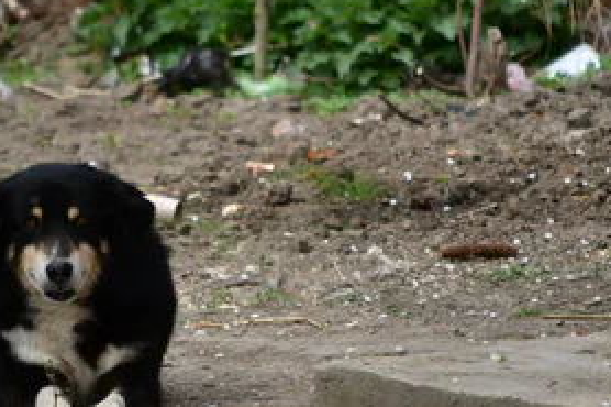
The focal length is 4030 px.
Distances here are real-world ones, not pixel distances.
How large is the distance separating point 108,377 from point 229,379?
3.30 feet

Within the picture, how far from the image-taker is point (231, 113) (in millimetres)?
21538

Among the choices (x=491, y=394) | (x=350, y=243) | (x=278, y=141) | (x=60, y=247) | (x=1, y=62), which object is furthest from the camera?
(x=1, y=62)

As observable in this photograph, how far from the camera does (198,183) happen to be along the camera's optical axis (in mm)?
18877

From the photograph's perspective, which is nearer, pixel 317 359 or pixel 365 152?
pixel 317 359

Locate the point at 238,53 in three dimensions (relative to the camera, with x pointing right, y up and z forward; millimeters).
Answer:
(-389, 867, 23387)

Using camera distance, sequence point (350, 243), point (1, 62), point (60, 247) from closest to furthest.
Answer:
point (60, 247) < point (350, 243) < point (1, 62)

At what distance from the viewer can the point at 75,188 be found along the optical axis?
12422 millimetres

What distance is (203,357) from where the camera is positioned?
14150 millimetres

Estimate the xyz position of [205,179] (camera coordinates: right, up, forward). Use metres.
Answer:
(-0.47, 0.11, 18.96)

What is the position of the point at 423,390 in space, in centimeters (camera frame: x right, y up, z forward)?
(31, -50, 1067)

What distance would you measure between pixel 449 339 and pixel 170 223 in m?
4.10

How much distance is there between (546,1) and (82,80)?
11.6 ft

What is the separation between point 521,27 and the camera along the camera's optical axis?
73.5ft

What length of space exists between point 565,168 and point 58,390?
5808 millimetres

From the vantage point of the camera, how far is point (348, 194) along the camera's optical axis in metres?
18.1

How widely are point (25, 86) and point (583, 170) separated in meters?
6.93

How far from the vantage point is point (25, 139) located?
70.1 feet

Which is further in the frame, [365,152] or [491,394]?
[365,152]

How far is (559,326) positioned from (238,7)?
33.3 ft

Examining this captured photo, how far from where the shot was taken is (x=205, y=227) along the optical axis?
58.2 feet

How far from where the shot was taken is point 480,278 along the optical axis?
1555 cm

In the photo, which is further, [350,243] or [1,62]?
[1,62]
